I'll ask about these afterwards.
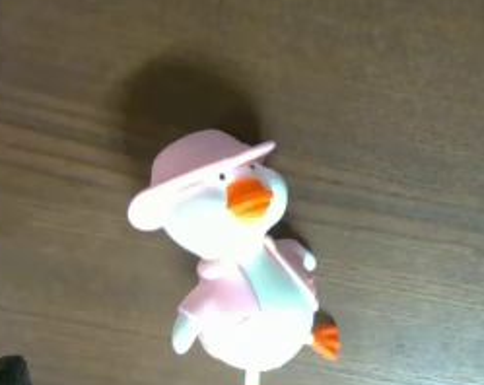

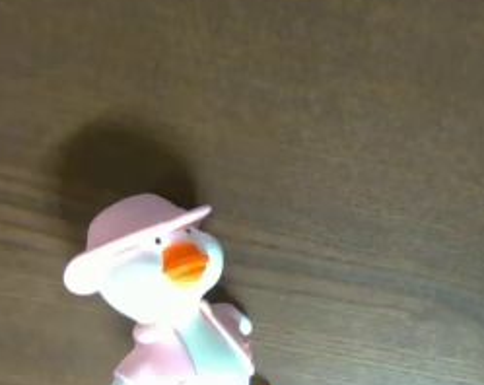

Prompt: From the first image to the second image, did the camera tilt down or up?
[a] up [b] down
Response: a

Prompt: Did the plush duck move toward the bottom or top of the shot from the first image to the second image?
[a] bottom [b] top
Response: a

